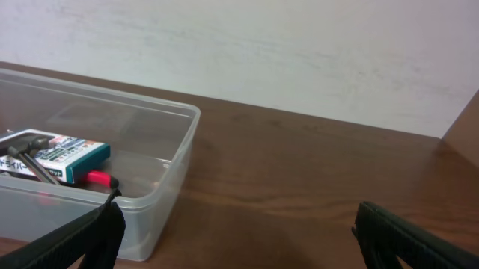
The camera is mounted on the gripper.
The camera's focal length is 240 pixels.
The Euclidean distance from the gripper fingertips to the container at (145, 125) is 29.4 cm.
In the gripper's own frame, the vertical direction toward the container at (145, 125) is down.
